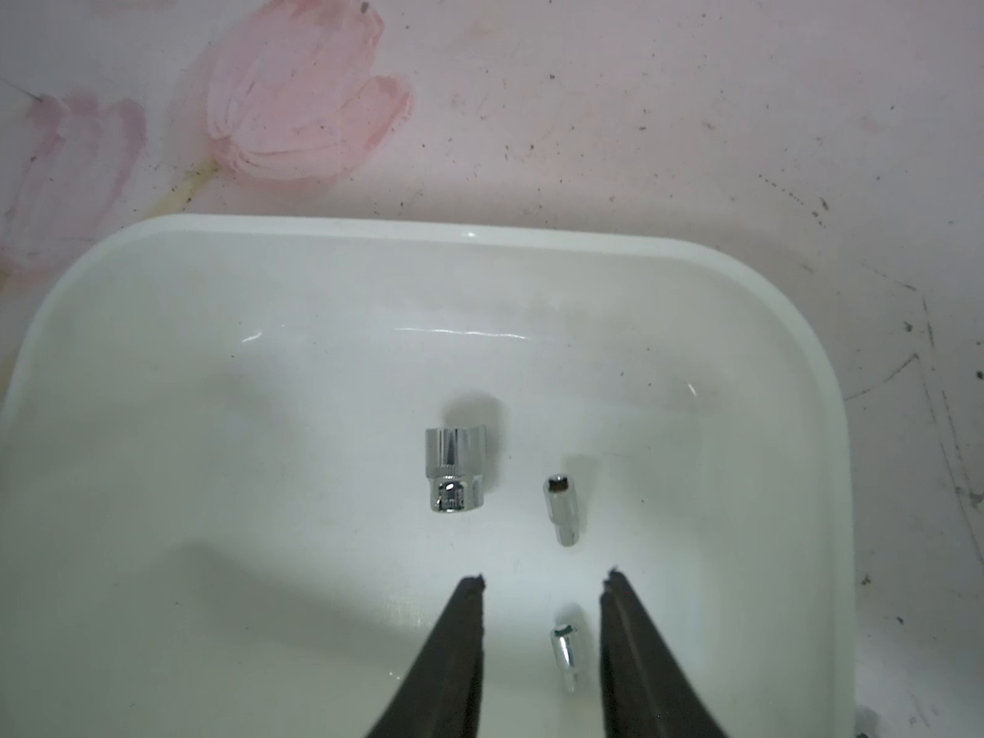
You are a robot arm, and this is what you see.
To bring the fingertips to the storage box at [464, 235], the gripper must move two centimetres to the left, six centimetres up and six centimetres forward.
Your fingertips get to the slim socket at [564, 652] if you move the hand one centimetre to the right, seven centimetres down and three centimetres forward.
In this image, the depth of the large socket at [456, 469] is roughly seventeen centimetres.
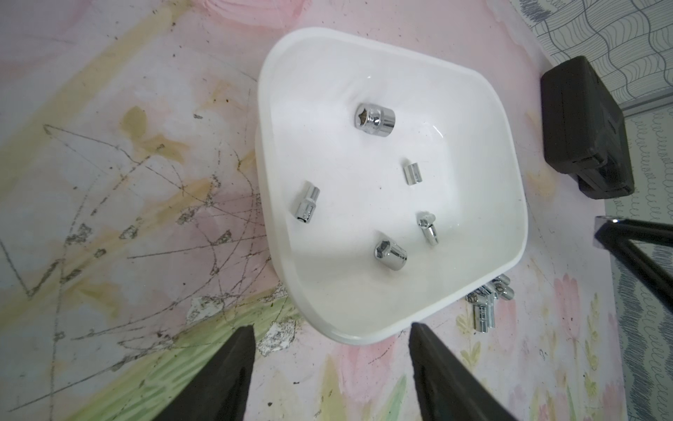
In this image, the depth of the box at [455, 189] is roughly twenty-seven centimetres.
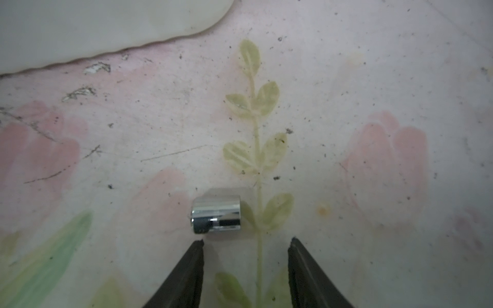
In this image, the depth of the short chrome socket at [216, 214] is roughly ten centimetres.
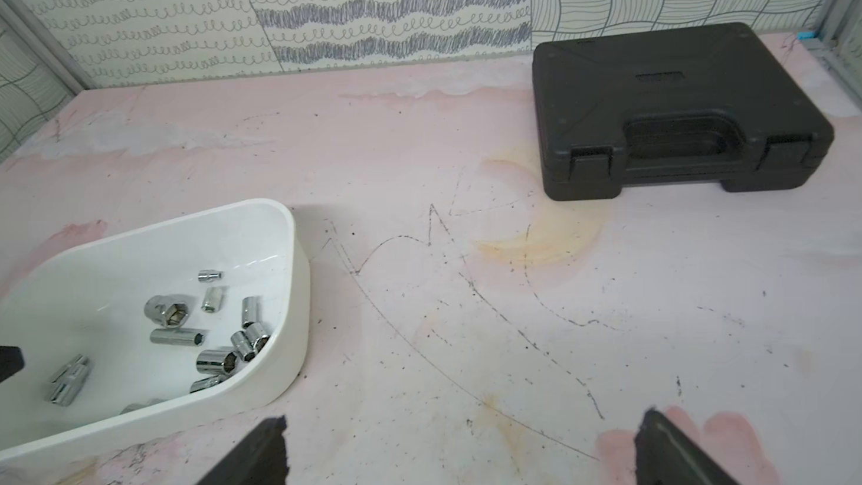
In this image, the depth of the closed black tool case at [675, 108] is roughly thirty-six centimetres.
